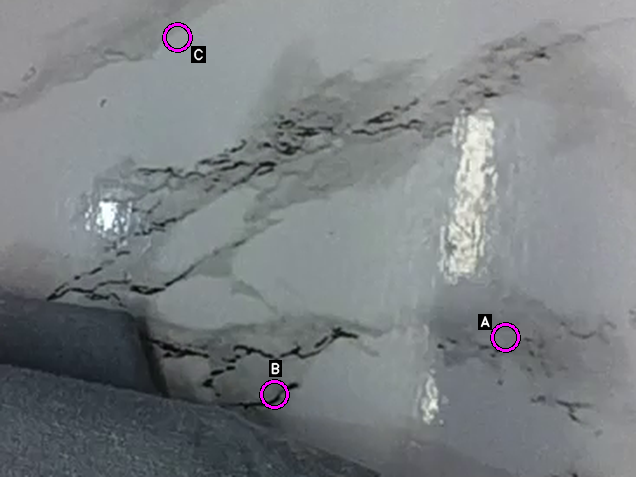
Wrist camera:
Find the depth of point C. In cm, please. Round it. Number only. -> 15
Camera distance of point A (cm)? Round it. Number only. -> 12
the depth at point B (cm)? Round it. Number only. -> 13
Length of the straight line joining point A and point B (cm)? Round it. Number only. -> 5
